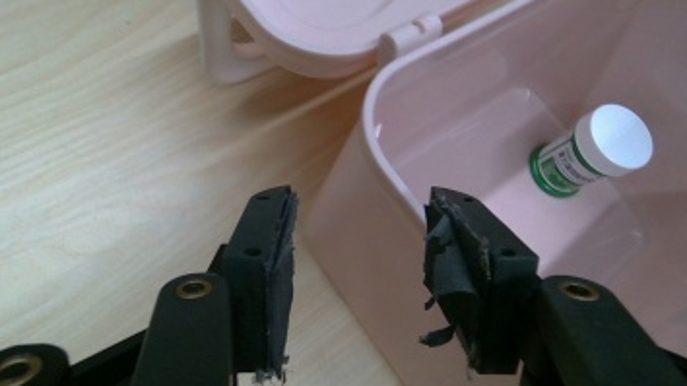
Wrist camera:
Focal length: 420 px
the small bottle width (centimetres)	3.3
